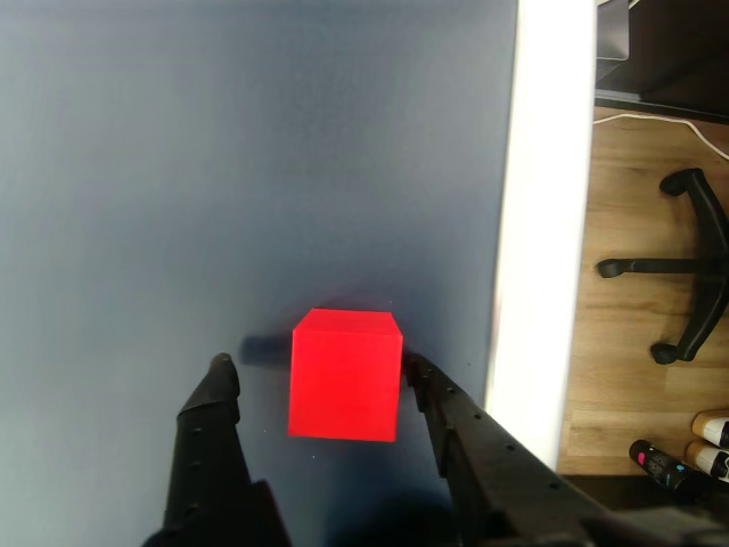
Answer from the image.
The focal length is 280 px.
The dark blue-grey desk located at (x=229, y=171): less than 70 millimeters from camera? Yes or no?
no
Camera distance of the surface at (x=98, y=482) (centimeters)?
~13.6 centimeters
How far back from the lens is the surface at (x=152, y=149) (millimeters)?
~132 millimeters
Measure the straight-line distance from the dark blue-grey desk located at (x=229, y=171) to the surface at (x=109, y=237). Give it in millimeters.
~66 millimeters
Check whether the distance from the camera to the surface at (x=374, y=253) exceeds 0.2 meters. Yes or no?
no
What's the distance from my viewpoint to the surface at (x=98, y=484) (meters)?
~0.136 meters
